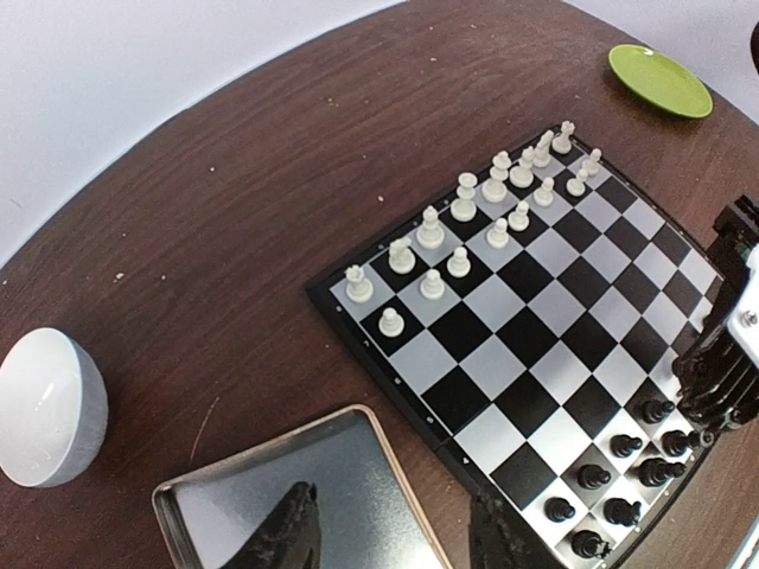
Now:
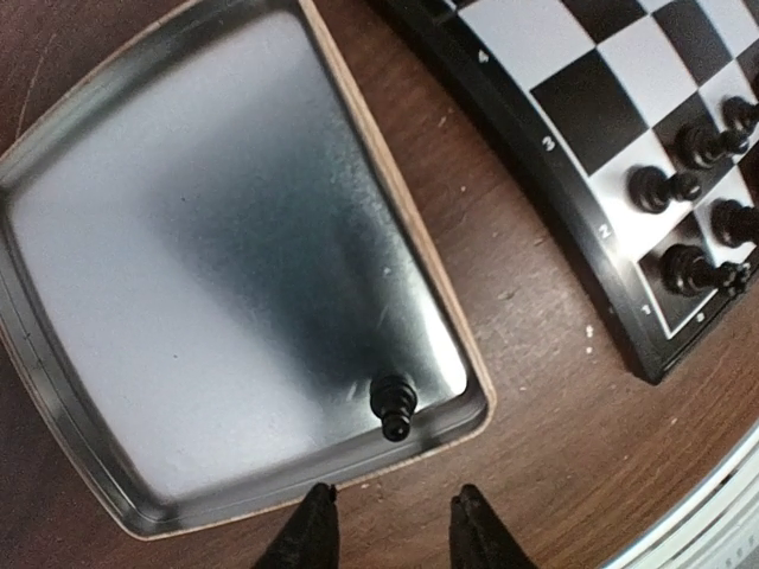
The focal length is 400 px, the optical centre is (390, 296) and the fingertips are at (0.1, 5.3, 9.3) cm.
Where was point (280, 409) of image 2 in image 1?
out of view
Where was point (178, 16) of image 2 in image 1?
[305, 429]
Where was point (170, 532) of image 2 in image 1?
out of view
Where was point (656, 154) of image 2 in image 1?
[563, 489]
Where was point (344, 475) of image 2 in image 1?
out of view
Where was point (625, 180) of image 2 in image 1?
[543, 508]
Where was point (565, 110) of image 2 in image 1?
[509, 479]
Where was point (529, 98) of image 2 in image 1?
[489, 479]
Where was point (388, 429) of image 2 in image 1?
out of view
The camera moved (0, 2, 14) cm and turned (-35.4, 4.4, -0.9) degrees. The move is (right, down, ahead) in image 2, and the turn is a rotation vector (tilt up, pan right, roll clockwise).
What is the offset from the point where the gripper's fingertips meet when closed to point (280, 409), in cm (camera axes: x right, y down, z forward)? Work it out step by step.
Same point in image 1: out of view, so can't triangulate
Depth ≈ 13.2 cm
Right of the camera ≈ -3.8 cm
Down from the camera ≈ 4.0 cm
From the fingertips = (right, down, depth) - fingertips = (-3.8, 4.0, 13.2) - (0.1, 5.3, 9.3) = (-3.9, -1.3, 3.9) cm
If I closed now, would that point be between the fingertips? no
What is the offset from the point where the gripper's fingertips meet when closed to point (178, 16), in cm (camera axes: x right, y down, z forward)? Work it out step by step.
Same point in image 1: (305, 429)
Lens distortion: too large to triangulate
Depth ≈ 9.5 cm
Right of the camera ≈ -6.8 cm
Down from the camera ≈ -9.0 cm
From the fingertips = (right, down, depth) - fingertips = (-6.8, -9.0, 9.5) - (0.1, 5.3, 9.3) = (-6.9, -14.3, 0.2) cm
If I closed now, would that point be between the fingertips? no
